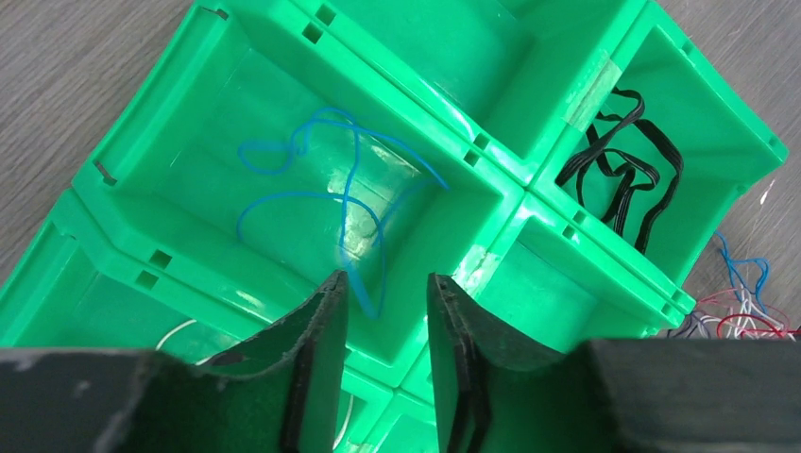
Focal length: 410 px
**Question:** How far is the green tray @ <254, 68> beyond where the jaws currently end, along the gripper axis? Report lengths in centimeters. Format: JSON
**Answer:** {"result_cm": 13.6}

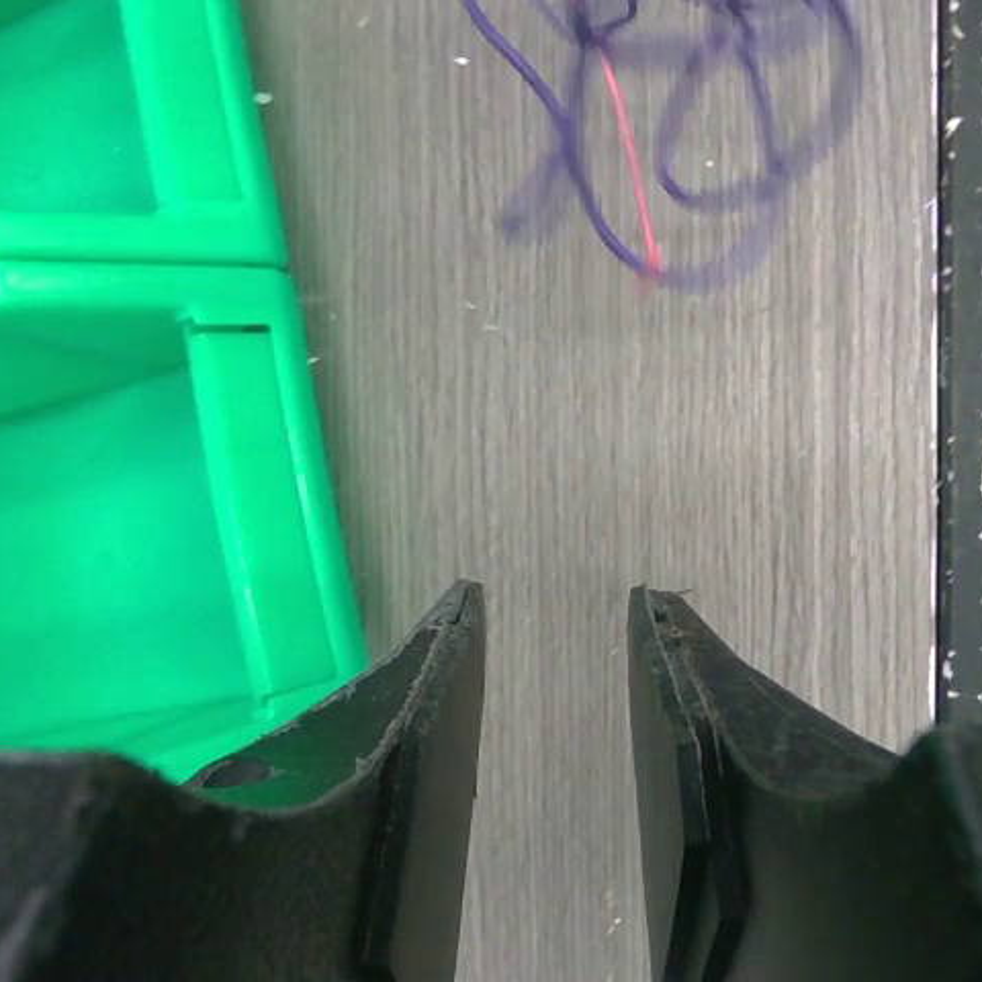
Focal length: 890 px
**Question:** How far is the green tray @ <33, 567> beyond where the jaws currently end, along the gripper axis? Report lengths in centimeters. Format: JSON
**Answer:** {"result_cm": 7.7}

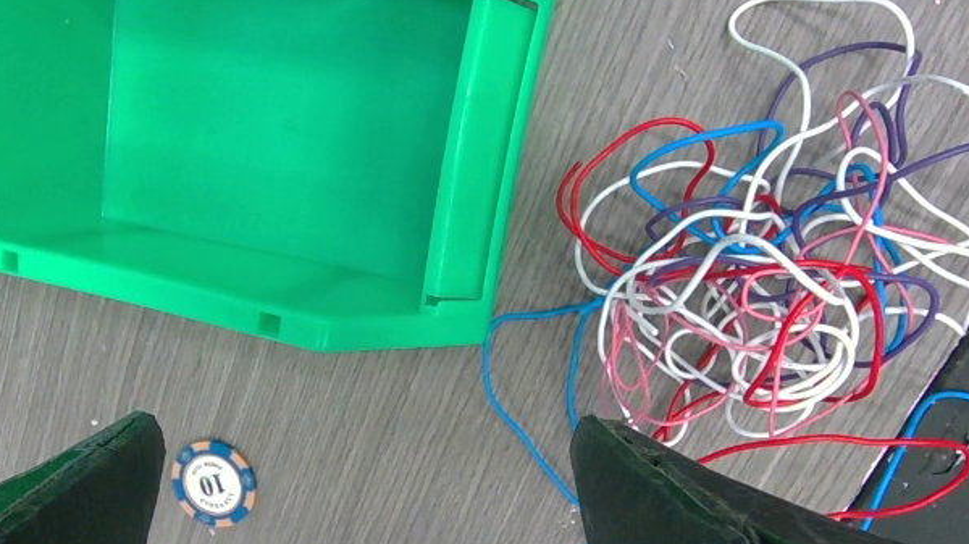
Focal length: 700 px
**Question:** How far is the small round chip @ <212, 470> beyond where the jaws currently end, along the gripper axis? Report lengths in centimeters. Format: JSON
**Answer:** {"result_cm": 7.0}

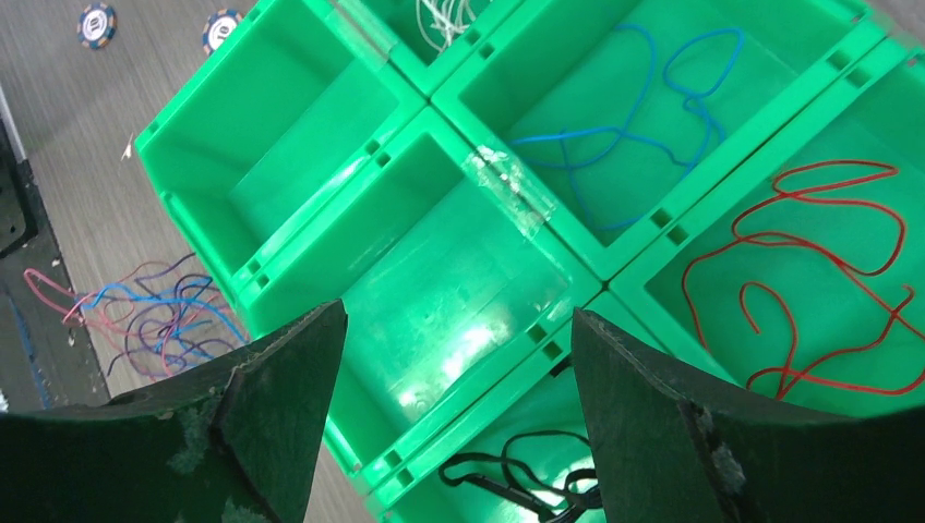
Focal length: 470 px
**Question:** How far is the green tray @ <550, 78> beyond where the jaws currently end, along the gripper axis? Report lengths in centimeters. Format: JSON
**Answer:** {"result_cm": 17.6}

